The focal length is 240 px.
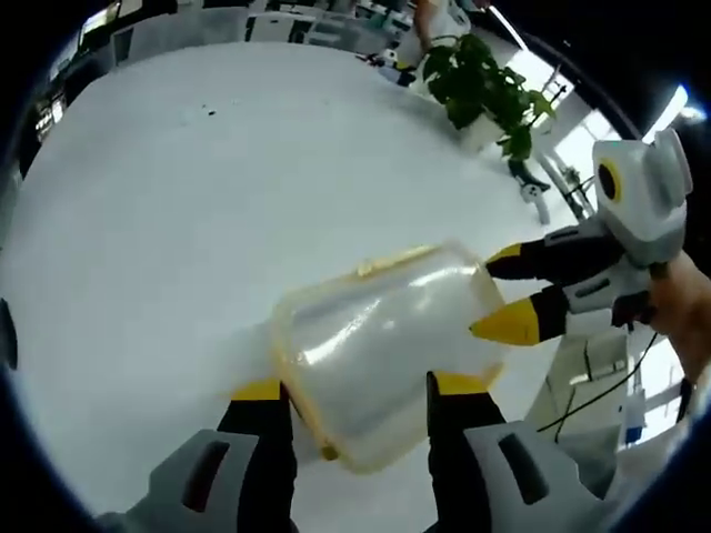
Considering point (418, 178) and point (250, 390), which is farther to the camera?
point (418, 178)

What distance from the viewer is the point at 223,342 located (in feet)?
0.50

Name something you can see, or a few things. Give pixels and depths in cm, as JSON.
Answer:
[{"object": "white table", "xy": [167, 244], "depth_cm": 15.8}, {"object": "potted plant", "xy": [483, 89], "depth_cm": 35.0}]

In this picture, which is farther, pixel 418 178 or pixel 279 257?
pixel 418 178

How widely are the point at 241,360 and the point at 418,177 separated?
33.7cm

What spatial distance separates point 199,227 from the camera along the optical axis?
0.18 metres

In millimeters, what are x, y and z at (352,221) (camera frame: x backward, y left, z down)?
(-251, 9, -49)

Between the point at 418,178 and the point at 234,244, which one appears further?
the point at 418,178

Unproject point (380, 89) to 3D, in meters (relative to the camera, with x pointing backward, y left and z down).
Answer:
(-0.502, -0.052, -0.480)

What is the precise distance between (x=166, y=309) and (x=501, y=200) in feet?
2.00

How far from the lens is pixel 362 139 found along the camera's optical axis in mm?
335

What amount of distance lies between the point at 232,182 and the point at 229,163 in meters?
0.03

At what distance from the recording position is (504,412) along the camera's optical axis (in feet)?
0.72

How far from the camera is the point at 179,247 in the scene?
16.3 centimetres

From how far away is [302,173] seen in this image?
0.25m

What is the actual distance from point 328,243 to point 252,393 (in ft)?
0.53

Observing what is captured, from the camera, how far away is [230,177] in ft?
0.70

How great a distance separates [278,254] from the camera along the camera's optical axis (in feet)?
0.66
